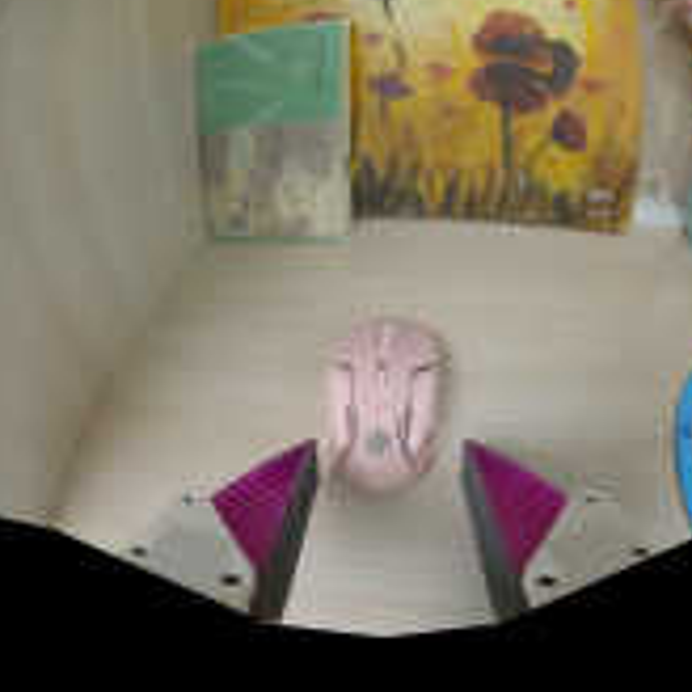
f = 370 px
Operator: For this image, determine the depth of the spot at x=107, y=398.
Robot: Maybe 26.2 centimetres.
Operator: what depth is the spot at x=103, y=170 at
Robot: That's 22.7 centimetres.
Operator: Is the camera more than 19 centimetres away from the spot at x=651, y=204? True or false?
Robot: true
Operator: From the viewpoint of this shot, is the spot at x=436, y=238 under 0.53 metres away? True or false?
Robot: true
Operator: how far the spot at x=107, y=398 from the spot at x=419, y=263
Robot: My estimate is 31.1 centimetres.
